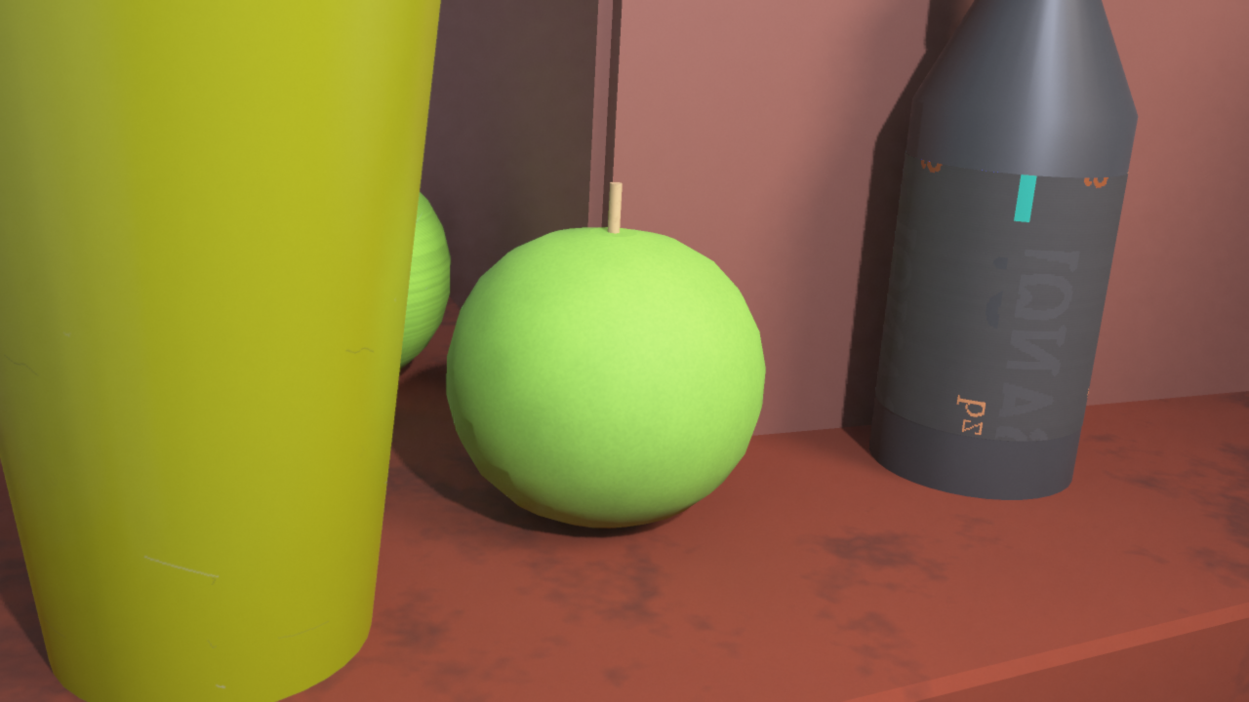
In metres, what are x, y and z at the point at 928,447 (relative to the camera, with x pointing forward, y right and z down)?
(0.280, 0.073, 0.023)

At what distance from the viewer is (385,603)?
216mm

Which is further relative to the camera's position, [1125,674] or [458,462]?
[458,462]

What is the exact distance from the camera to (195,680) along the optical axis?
0.177 meters

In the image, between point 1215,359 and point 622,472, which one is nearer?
point 622,472

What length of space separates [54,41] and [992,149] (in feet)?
0.620

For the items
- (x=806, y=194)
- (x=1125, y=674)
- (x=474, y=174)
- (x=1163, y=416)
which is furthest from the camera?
(x=474, y=174)

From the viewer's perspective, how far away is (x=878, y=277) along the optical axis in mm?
308

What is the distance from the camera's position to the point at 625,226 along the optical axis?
0.913ft

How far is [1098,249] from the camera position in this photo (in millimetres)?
264

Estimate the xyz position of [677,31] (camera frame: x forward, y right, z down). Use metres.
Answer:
(0.269, 0.012, -0.073)

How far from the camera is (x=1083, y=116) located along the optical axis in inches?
9.90

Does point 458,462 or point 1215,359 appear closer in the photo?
point 458,462

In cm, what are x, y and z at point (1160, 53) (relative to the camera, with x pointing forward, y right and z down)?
(32.0, 14.6, -8.1)

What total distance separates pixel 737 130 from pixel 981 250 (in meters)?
0.064

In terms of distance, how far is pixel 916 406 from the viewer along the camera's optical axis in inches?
11.03

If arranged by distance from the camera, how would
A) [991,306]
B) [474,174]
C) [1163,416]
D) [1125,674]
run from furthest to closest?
[474,174] > [1163,416] > [991,306] > [1125,674]

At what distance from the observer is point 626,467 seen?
0.730 feet

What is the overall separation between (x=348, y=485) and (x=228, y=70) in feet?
0.219

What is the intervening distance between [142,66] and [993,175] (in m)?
0.181

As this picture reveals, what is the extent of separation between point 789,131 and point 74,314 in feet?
0.593

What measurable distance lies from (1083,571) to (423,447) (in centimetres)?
15.3

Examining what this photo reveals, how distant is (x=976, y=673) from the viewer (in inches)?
8.07
